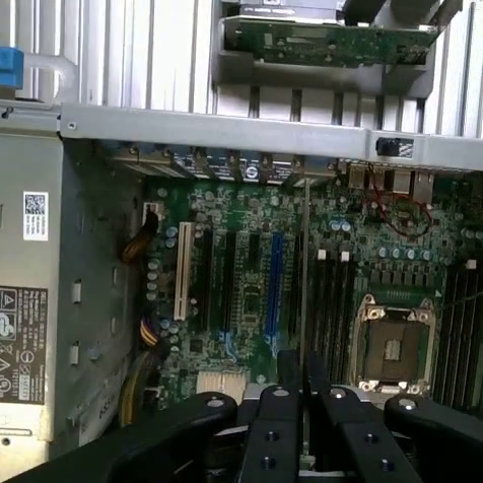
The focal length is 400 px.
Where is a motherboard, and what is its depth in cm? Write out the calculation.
Location: (230, 284)
Edges: (146, 293), (445, 277)
Size in the image = sqrt((445 - 146)**2 + (293 - 277)**2) = 299 px
True size ~ 27.5 cm
Depth = focal length * true size / size in the image = 400 * 27.5 / 299 = 36.8 cm
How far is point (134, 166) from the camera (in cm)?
28.1
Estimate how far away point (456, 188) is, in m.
0.365
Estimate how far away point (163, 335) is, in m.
0.358
